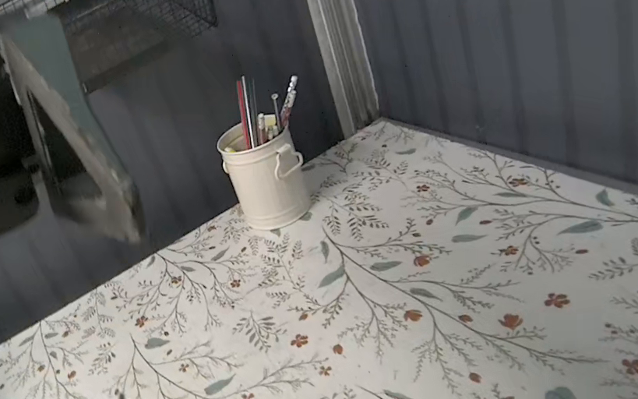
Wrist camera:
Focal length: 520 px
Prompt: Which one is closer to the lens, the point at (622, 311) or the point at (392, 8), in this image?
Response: point at (622, 311)

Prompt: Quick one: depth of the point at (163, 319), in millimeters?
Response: 623

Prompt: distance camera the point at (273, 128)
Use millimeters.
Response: 683

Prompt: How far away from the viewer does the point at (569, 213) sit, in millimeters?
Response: 625

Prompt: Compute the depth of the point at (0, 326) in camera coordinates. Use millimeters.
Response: 698

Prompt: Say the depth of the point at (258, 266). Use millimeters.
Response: 669

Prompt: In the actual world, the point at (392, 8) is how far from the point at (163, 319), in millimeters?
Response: 508

